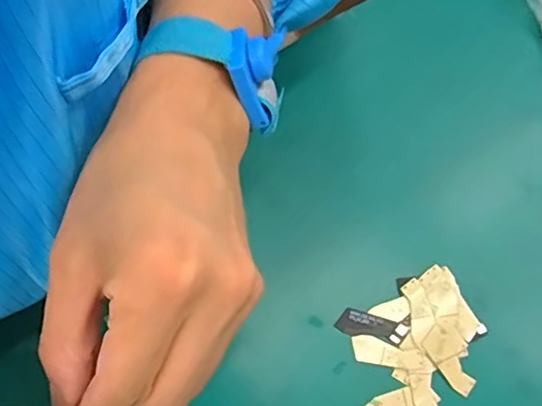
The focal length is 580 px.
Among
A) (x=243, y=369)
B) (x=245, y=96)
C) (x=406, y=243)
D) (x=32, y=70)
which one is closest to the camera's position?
(x=32, y=70)

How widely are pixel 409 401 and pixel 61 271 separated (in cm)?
20.3

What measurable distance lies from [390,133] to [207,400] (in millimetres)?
190

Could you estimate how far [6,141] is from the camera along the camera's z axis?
0.19 m

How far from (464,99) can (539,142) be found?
50 mm

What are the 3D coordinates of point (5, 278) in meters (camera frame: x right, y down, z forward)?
(-0.107, 0.030, 0.225)

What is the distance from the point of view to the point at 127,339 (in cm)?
16.9

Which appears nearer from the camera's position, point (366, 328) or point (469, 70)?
point (366, 328)

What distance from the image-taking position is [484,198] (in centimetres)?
35.0

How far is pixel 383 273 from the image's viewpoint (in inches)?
12.94

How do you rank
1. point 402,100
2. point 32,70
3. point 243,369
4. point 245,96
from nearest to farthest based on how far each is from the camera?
1. point 32,70
2. point 245,96
3. point 243,369
4. point 402,100

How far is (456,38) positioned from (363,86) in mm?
67

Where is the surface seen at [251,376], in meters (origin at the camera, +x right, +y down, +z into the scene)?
(-0.011, 0.093, 0.305)

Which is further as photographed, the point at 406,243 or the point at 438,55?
the point at 438,55

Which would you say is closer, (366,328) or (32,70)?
(32,70)

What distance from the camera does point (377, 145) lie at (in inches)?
14.14

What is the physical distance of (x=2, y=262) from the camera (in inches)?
8.63

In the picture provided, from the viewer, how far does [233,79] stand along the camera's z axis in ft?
0.74

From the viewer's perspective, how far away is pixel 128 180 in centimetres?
18.4

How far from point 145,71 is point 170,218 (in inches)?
2.80

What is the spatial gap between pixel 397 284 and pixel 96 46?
0.20 metres

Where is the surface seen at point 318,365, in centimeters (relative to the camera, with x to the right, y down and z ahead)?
(2.5, 8.7, 31.0)

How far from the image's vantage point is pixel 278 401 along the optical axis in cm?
30.3
